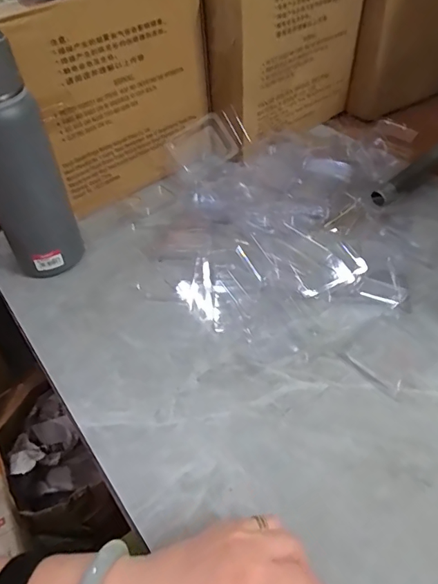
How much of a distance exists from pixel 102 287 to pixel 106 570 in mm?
318

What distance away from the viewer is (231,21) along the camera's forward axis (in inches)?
22.20

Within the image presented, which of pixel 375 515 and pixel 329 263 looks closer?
pixel 375 515

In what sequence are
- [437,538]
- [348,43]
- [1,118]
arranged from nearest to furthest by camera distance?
1. [437,538]
2. [1,118]
3. [348,43]

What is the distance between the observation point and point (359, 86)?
31.13 inches

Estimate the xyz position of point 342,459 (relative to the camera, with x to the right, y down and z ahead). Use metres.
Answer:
(0.104, 0.139, 0.390)

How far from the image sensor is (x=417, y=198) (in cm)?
62.0

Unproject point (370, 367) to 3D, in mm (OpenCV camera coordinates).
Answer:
(150, 73, 449)

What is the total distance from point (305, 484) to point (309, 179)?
1.300 feet

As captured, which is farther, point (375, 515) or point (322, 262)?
point (322, 262)

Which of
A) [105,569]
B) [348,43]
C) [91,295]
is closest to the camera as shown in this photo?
[105,569]

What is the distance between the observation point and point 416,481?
37.6 cm

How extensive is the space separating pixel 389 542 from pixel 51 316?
40.0 centimetres

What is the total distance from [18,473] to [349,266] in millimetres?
551

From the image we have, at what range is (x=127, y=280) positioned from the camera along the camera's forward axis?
0.55 meters

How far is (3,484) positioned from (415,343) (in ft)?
1.94

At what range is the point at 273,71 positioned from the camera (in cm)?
64.9

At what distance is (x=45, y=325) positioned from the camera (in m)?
0.52

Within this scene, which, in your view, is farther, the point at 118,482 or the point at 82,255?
the point at 82,255

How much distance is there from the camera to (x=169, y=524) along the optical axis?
0.36 m

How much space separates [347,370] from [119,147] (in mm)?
426

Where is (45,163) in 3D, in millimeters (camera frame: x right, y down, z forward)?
(-191, -141, 472)

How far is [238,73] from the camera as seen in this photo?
1.999 ft
